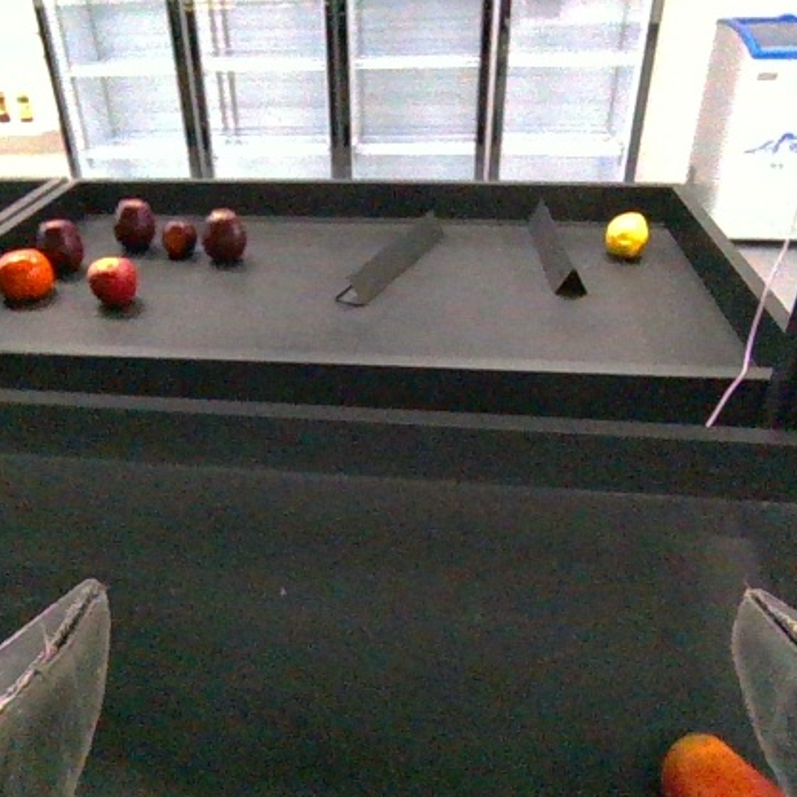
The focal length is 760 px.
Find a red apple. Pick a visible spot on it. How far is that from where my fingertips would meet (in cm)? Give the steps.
Where the fingertips would meet: pixel (417, 614), depth ≈ 10.0 cm
Red apple: pixel (111, 281), depth ≈ 108.0 cm
Ahead = object depth − fingertip depth = 108.0 − 10.0 = 98.0 cm
Right of the fingertips ≈ -35.8 cm
Down from the fingertips ≈ -25.2 cm
Total distance = √(ahead² + right² + down²) = √(98.0² + (-35.8)² + (-25.2)²) = 107.3 cm
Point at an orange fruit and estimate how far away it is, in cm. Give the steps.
Position in the image: (25, 278)
Edge pixels: (15, 249), (33, 302)
Span in pixels = √((33 − 15)² + (302 − 249)²) = 56 px
Physical span ≈ 8.1 cm
Depth = focal length × physical span / span in pixels = 760 × 8.1 / 56 = 109.9 cm
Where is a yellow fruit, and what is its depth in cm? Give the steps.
Position in the image: (625, 234)
Edge pixels: (626, 213), (626, 260)
Span in pixels = 260 − 213 = 47 px
Physical span ≈ 7.8 cm
Depth = focal length × physical span / span in pixels = 760 × 7.8 / 47 = 126.1 cm
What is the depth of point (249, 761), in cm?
51.3
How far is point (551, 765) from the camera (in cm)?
50.5
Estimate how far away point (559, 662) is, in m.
0.58
